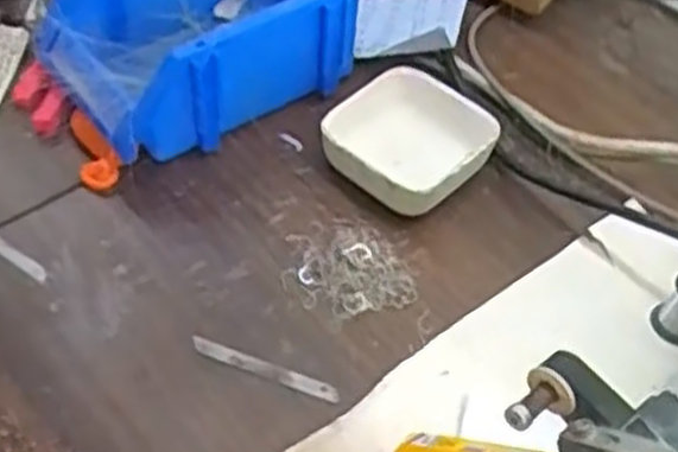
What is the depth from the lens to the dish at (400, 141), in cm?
55.8
